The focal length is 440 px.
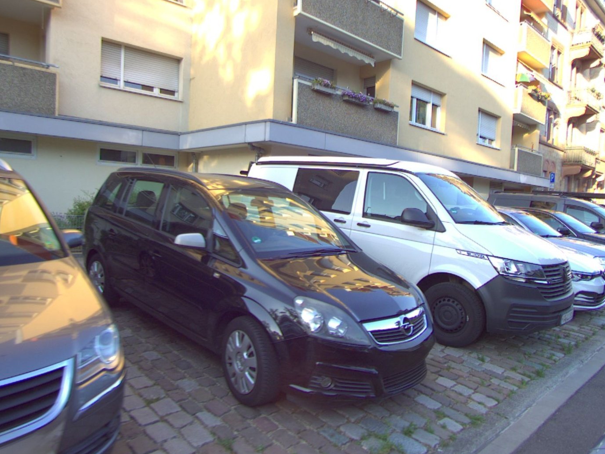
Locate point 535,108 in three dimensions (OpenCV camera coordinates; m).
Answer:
(11.10, -5.47, 21.80)

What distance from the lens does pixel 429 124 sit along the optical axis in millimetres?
16144

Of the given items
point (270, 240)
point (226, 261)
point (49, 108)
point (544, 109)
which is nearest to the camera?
point (226, 261)

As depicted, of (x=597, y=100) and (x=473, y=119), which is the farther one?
(x=597, y=100)

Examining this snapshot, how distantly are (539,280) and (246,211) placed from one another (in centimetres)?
317

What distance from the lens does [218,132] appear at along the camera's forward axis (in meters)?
11.0

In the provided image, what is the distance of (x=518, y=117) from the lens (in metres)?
22.3

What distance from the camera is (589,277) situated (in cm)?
647

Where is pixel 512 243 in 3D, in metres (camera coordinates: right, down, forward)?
(2.13, 0.16, 4.66)

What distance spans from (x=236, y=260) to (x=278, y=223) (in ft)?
6.06

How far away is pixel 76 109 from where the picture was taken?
434 inches

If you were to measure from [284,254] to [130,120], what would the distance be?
10.3 m

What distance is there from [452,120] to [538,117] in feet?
27.3

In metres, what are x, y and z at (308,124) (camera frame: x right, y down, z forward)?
(0.13, -2.36, 10.46)

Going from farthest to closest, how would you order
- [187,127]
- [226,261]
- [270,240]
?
[187,127] > [270,240] > [226,261]

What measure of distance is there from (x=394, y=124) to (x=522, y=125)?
45.3ft

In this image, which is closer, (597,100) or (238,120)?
(238,120)

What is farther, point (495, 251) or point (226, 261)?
point (495, 251)

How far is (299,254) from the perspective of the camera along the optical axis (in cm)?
339

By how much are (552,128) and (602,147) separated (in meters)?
7.31

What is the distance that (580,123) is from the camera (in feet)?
94.9

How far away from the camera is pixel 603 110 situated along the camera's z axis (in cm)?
2997

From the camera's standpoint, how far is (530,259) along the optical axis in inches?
181
